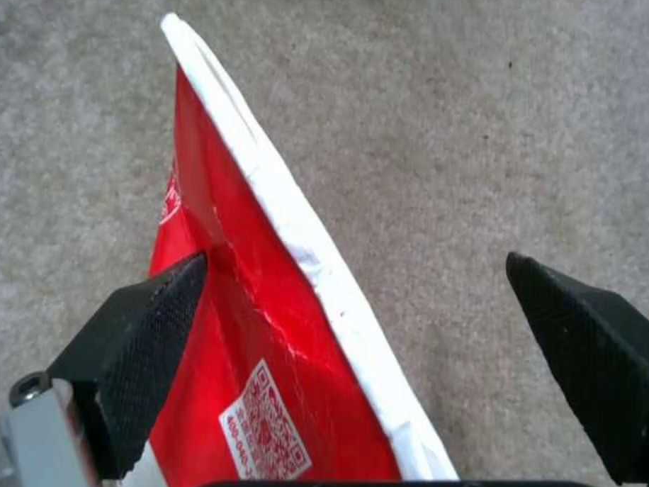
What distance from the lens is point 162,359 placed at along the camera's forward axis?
0.309ft

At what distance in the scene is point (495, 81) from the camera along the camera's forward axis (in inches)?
6.91

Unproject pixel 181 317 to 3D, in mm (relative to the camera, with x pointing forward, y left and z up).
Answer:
(104, 43, -17)

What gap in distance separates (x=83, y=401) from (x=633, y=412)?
115 mm

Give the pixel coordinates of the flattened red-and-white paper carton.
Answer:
(269, 346)

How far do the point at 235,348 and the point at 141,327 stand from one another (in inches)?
1.60

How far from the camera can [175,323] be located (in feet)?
0.33

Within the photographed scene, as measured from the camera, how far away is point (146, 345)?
8.5 centimetres

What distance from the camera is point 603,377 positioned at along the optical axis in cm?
8.0

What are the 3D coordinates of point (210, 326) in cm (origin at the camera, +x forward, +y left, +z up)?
(12.5, 4.1, -2.2)

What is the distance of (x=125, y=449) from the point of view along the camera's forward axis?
77mm

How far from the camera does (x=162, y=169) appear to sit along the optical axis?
0.17 meters

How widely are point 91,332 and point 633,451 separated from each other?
12.2cm

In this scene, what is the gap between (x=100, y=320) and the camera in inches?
3.31
